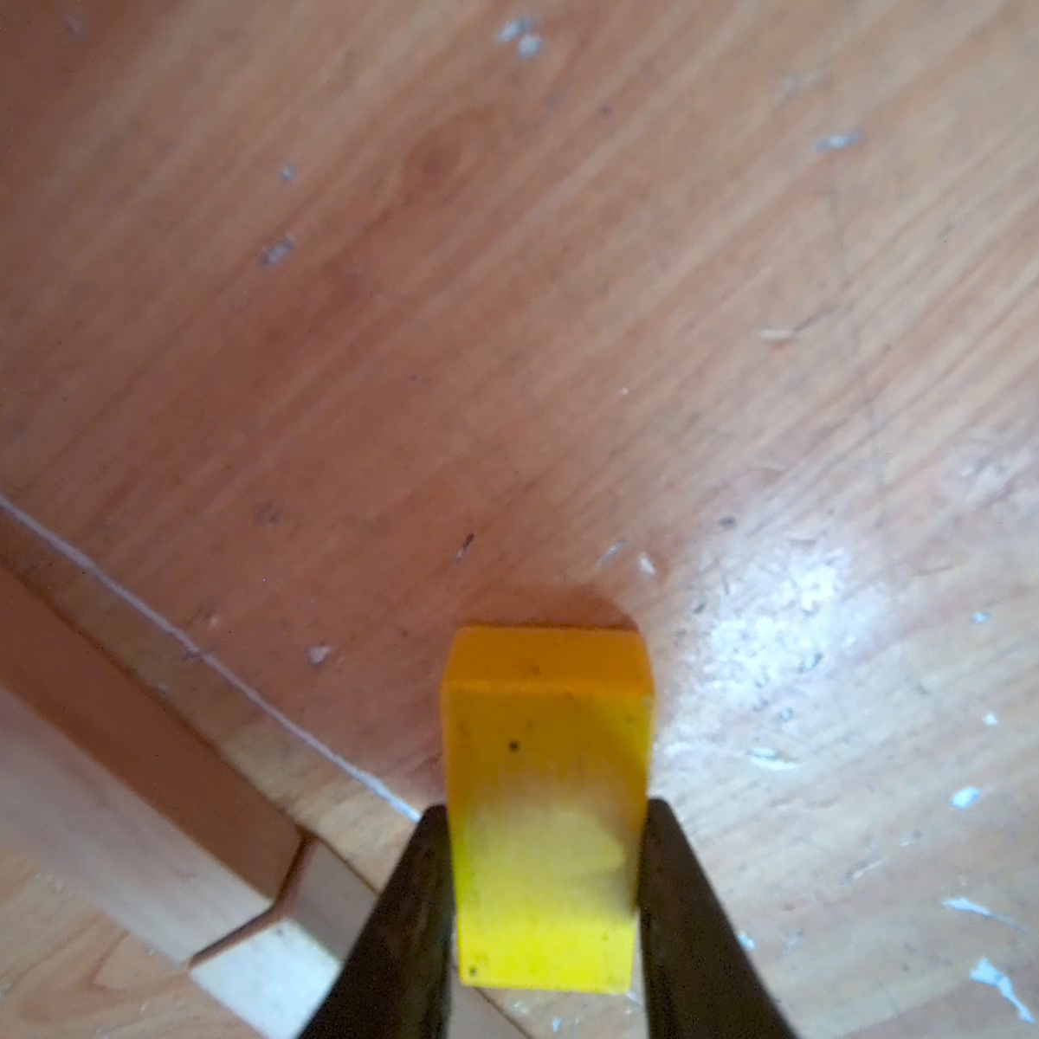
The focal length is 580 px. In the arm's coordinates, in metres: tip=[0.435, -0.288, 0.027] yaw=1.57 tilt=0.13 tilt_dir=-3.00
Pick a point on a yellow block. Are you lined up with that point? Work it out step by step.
Yellow block: at (550, 811)
Where the gripper would land: (550, 831)
Gap right in the image ≈ 0.000 m
Gap up in the image ≈ 0.012 m
Image right, in the arm's axes = (cos(yaw), sin(yaw)) = (cos(1.57), sin(1.57)) = (0.001, 1.000)
Image up, in the arm's axes = (-sin(yaw), cos(yaw)) = (-1.000, 0.001)
Move = gap right × image right + gap up × image up = 0.000 × (0.001, 1.000) + 0.012 × (-1.000, 0.001) = (-0.012, 0.000) m
New position = tip + move = (0.435, -0.288) + (-0.012, 0.000) = (0.423, -0.288) m
Distance to move = √((-0.012)² + 0.000²) = 0.012 m
Lined up (within 0.02 m)? 0.012 < 0.02, so yes
